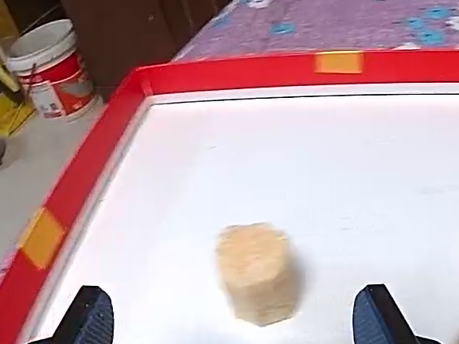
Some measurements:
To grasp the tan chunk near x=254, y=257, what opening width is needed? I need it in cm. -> 2.5 centimeters
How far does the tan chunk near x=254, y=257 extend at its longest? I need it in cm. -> 3.7 centimeters
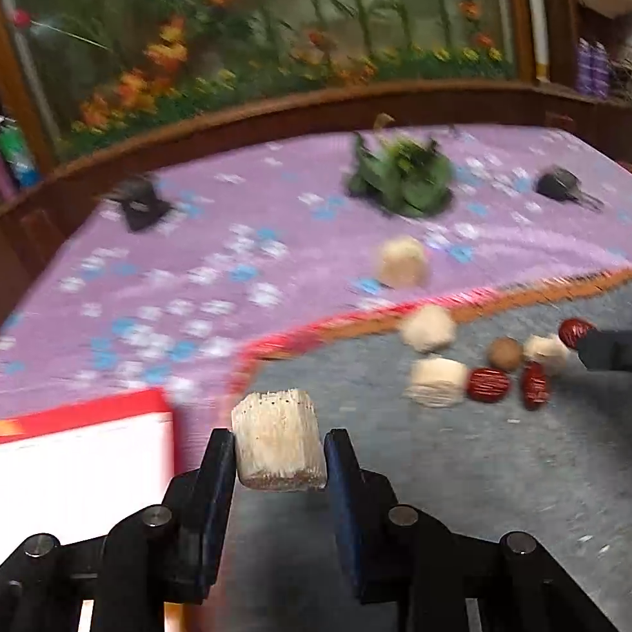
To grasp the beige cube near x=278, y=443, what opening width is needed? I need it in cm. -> 2.5 centimeters
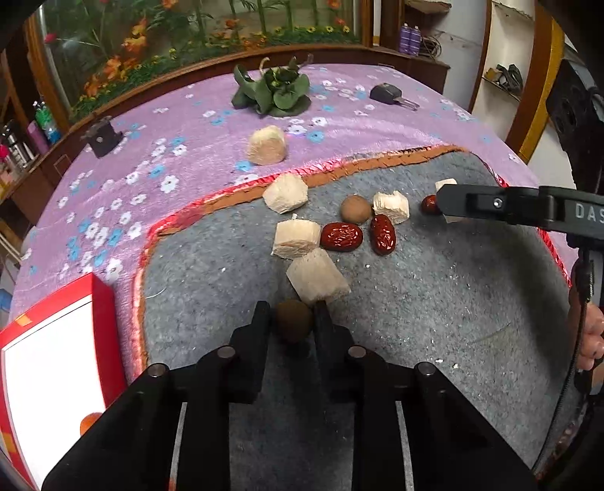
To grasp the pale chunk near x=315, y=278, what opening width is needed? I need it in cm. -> 2.6 centimeters
